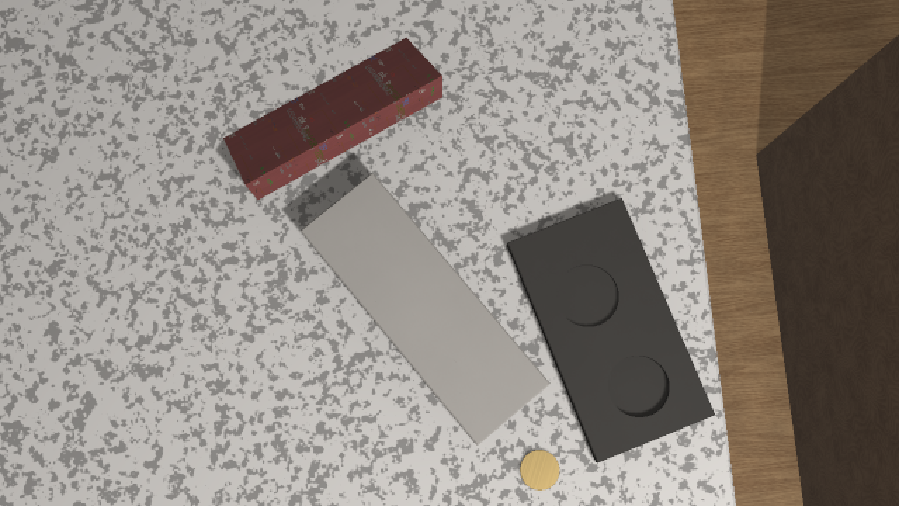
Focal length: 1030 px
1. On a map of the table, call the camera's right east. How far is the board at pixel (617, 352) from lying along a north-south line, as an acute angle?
Around 23°
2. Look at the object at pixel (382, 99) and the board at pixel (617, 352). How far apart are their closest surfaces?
Around 0.099 meters
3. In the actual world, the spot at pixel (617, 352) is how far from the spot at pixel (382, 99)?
Around 0.201 meters
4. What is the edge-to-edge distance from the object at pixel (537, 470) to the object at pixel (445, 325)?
Around 0.023 meters
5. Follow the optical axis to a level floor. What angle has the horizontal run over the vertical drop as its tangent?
Around 9°
